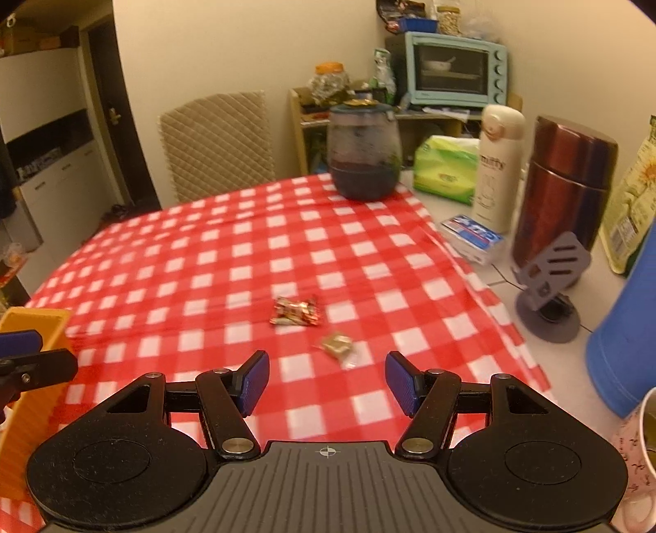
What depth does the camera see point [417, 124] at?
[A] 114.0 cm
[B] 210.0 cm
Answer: A
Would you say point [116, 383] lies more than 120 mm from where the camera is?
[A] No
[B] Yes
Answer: B
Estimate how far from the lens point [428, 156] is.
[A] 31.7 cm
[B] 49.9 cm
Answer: B
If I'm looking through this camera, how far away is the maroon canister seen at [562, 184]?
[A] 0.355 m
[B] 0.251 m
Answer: B
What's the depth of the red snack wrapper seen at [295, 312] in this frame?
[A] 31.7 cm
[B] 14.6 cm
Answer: A
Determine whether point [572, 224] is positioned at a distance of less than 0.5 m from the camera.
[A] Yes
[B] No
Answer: A
